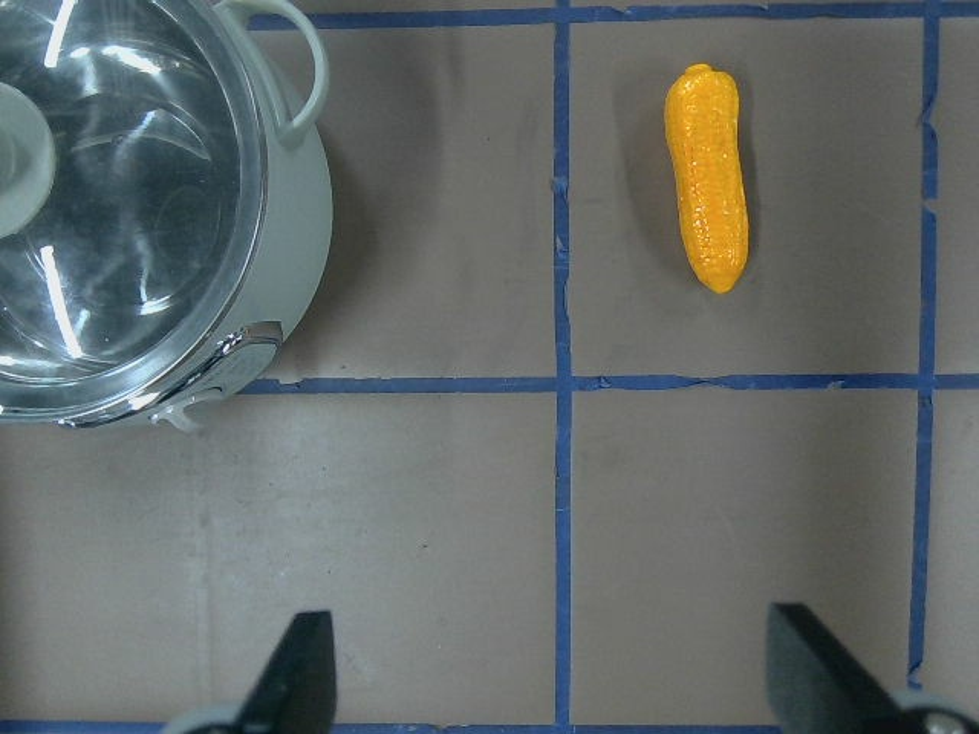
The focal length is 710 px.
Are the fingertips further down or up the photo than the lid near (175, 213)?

down

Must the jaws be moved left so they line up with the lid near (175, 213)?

yes

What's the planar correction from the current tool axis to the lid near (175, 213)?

6.8 inches left; 4.6 inches up

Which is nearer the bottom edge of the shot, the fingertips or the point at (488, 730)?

the point at (488, 730)

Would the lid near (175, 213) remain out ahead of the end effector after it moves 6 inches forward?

yes

